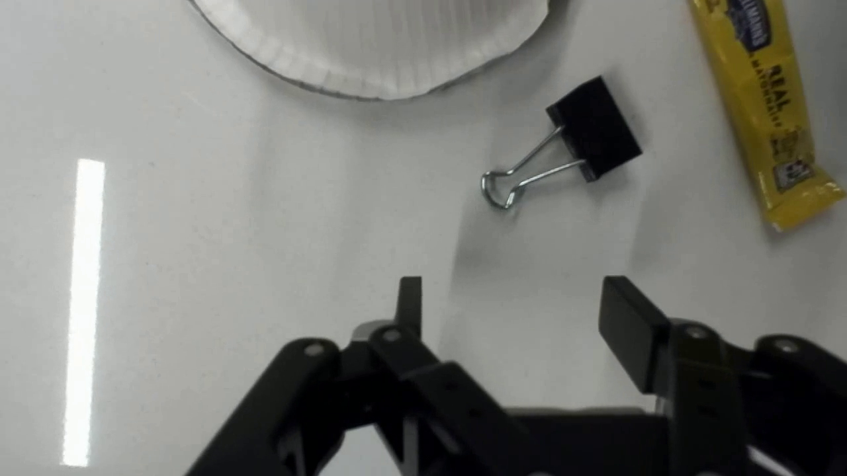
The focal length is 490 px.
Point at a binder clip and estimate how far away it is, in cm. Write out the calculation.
Position in the image: (586, 116)
Edges: (483, 194), (621, 113)
Apparent span = √((621 - 483)² + (194 - 113)²) = 160 px
True span ≈ 5.7 cm
Distance = focal length × true span / apparent span = 490 × 5.7 / 160 = 17.5 cm
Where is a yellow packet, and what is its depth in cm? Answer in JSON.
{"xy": [742, 25], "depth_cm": 17.6}
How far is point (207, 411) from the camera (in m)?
0.199
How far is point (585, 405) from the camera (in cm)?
20.7
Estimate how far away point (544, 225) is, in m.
0.192
